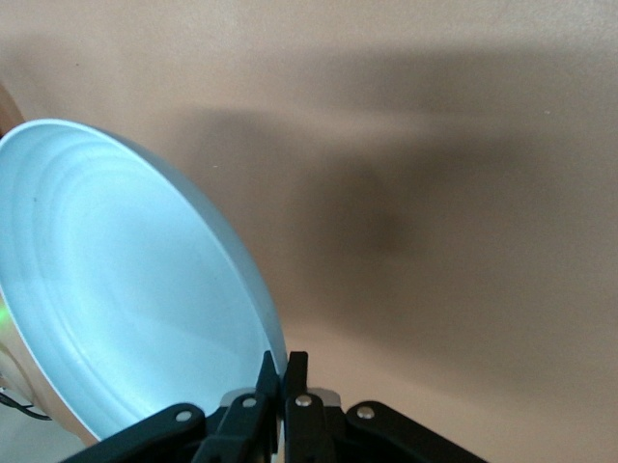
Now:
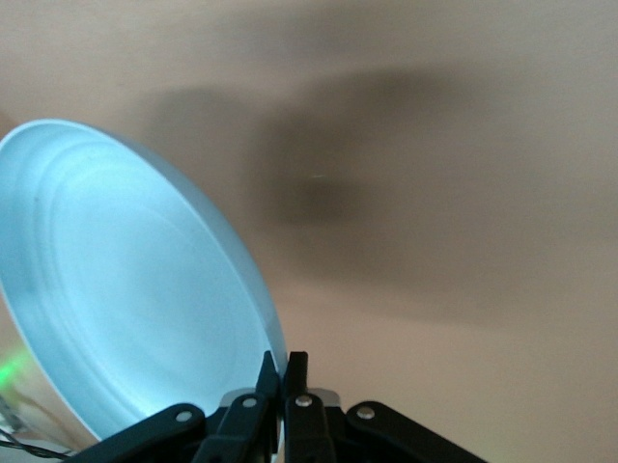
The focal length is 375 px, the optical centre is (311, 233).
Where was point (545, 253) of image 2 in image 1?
[390, 265]
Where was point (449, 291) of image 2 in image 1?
[317, 291]
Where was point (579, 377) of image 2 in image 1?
[429, 401]
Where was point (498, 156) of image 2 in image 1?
[347, 166]
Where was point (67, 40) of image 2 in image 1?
[42, 21]
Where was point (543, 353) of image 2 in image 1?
[396, 369]
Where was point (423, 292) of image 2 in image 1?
[297, 289]
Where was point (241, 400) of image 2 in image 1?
on the gripper
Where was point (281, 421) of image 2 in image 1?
on the gripper
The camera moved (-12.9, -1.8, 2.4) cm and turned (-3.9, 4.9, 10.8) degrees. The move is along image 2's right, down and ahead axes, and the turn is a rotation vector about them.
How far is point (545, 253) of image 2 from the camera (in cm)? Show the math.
In image 1: (390, 265)
Lens distortion: small
Without the rotation = (390, 265) rotated by (3.9, -4.9, -10.8) degrees = (359, 227)
Parallax in x = 359 − 545 = -186 px
Pixels from centre = 359 − 311 = 48 px
Depth = (focal length × move right − pixels from centre × move ahead) / parallax = (375 × (-12.9) − 48 × 2.4) / (-186) = (-4837.5 − 115.2) / (-186) = -4952.7 / (-186) = 26.6 cm
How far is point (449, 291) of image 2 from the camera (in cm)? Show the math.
In image 1: (317, 291)
Lens distortion: small
Without the rotation = (317, 291) rotated by (3.9, -4.9, -10.8) degrees = (293, 266)
Parallax in x = 293 − 449 = -156 px
Pixels from centre = 293 − 311 = -18 px
Depth = (focal length × move right − pixels from centre × move ahead) / parallax = (375 × (-12.9) − (-18) × 2.4) / (-156) = (-4837.5 − (-43.2)) / (-156) = -4794.3 / (-156) = 30.7 cm
